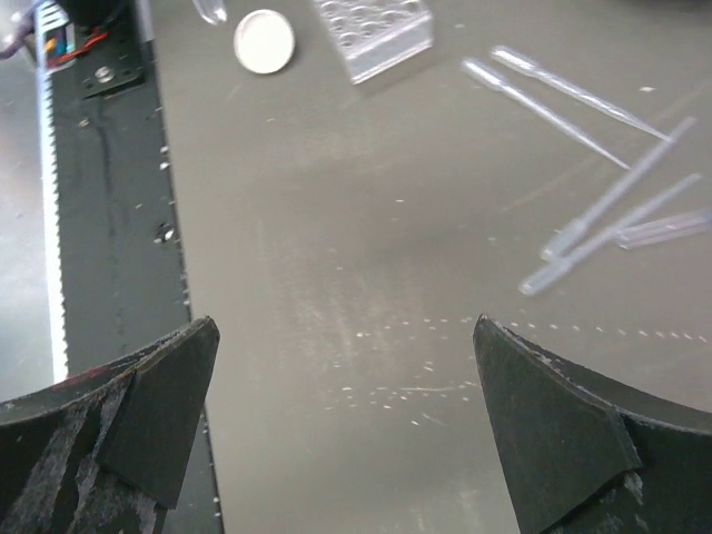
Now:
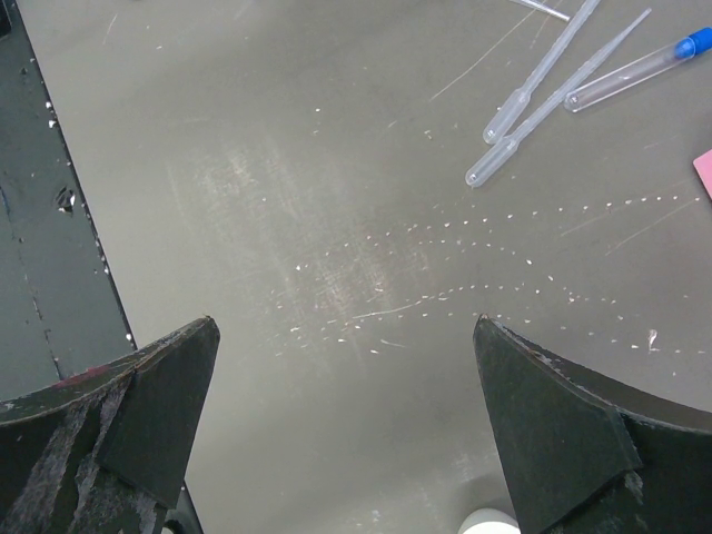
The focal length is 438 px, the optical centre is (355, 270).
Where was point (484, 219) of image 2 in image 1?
[531, 325]
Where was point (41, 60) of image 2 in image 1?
[166, 110]
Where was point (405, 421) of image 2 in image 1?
[433, 492]
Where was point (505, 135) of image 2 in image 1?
[560, 255]
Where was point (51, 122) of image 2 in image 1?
[164, 165]
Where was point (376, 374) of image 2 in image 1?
[414, 444]
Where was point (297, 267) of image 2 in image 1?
[358, 334]
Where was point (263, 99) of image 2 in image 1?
[353, 182]
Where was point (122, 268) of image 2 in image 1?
[202, 301]
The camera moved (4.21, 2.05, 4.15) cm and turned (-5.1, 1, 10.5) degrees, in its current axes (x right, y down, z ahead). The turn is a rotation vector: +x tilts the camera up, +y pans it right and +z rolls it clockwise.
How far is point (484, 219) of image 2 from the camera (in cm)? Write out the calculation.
In image 1: (531, 325)
Lens distortion: small
With the camera's turn undone = (531, 325) rotated by (5.1, -1, -10.5) degrees = (525, 254)
Shift in x = 525 − 484 = 41 px
Pixels from centre = 525 − 355 = 170 px
Depth = (focal length × move right − pixels from centre × move ahead) ÷ shift = (438 × 4.21 − 170 × 4.15) ÷ 41 = (1843.98 − 705.5) ÷ 41 = 1138.48 ÷ 41 = 27.8 cm
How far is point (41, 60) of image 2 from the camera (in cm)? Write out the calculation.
In image 1: (166, 110)
Lens distortion: small
With the camera's turn undone = (166, 110) rotated by (5.1, -1, -10.5) degrees = (119, 103)
Shift in x = 119 − 41 = 78 px
Pixels from centre = 119 − 355 = -236 px
Depth = (focal length × move right − pixels from centre × move ahead) ÷ shift = (438 × 4.21 − (-236) × 4.15) ÷ 78 = (1843.98 − (-979.4)) ÷ 78 = 2823.38 ÷ 78 = 36.2 cm
